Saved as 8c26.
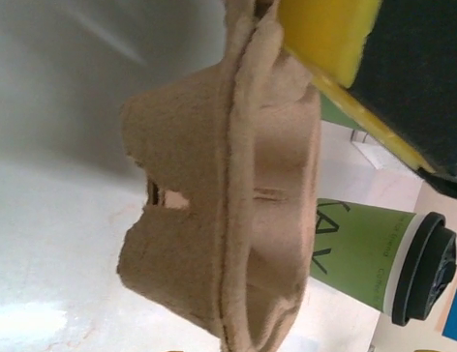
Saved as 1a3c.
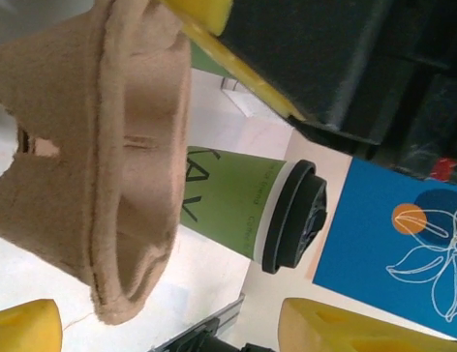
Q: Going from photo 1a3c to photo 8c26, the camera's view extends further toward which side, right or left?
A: left
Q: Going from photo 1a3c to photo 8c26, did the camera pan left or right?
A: left
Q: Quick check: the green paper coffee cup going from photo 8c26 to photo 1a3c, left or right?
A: left
